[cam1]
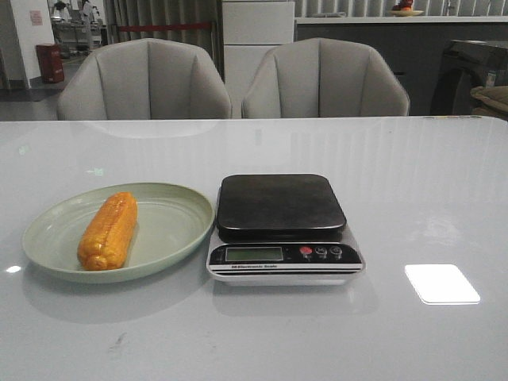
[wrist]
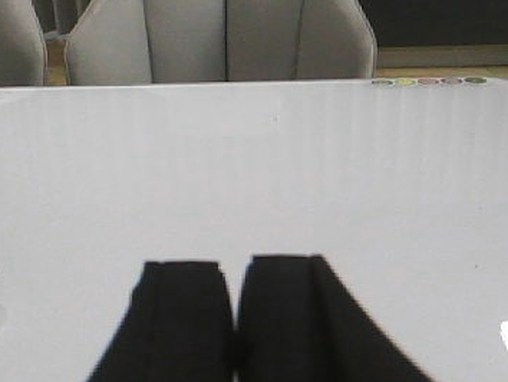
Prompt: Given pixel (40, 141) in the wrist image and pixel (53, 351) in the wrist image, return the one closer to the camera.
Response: pixel (53, 351) in the wrist image

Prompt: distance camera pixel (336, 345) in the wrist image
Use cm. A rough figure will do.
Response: 10

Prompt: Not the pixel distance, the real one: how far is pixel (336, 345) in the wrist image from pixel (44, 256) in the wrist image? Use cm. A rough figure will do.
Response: 45

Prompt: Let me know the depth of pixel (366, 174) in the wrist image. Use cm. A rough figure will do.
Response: 63

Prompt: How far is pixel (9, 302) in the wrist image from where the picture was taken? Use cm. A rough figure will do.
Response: 46

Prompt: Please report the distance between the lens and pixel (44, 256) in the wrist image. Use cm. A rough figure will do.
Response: 52

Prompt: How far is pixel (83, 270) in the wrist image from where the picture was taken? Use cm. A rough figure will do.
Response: 50

